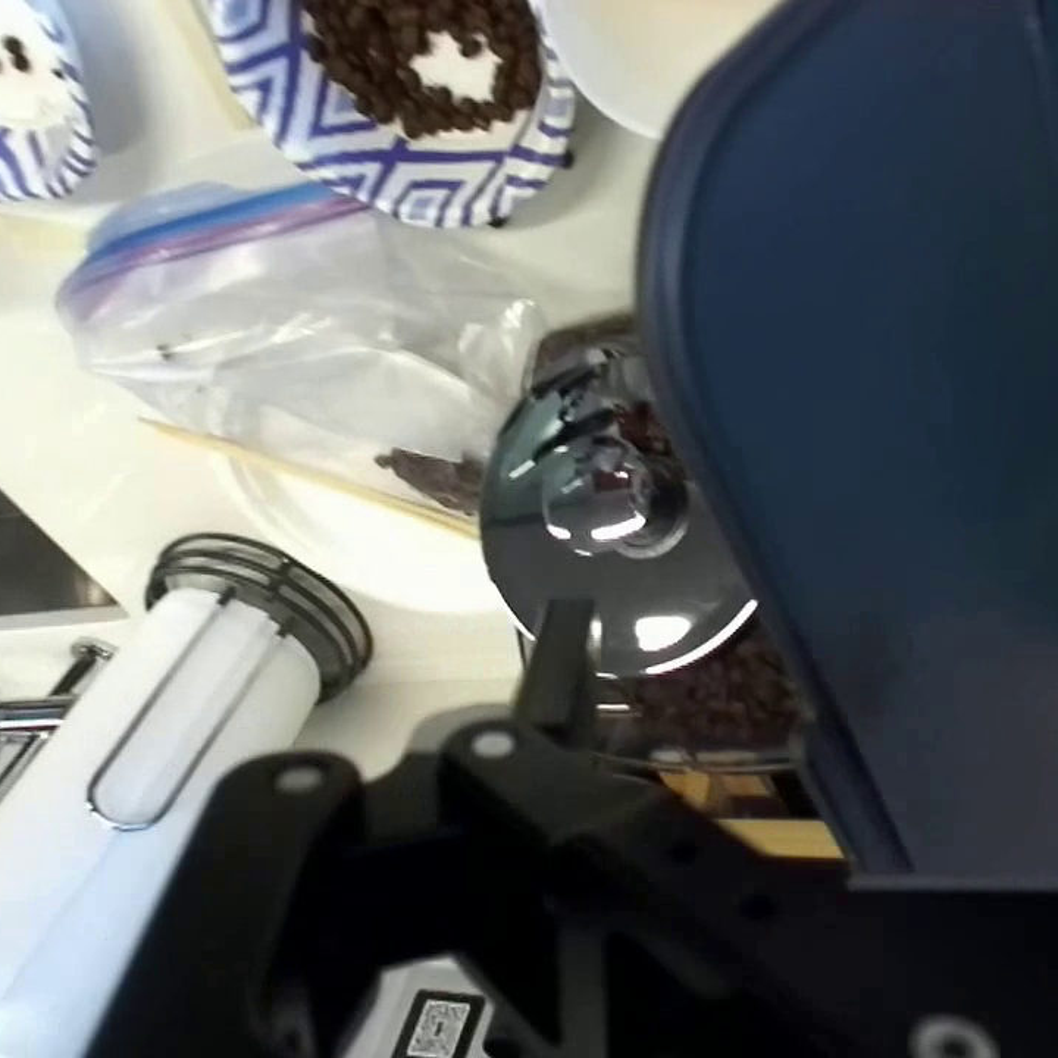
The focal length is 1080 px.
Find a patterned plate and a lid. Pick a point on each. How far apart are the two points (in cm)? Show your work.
Patterned plate: pixel (445, 181), depth ≈ 47.5 cm
Lid: pixel (603, 534), depth ≈ 38.7 cm
Offset in the image plane ≈ 17.3 cm
Depth offset = 47.5 − 38.7 = 8.8 cm
Straight-line distance = √(offset in the image plane² + depth offset²) = √(17.3² + 8.8²) = 19.4 cm
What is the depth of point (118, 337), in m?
0.563
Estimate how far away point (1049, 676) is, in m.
0.249
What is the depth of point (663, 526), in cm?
39.4
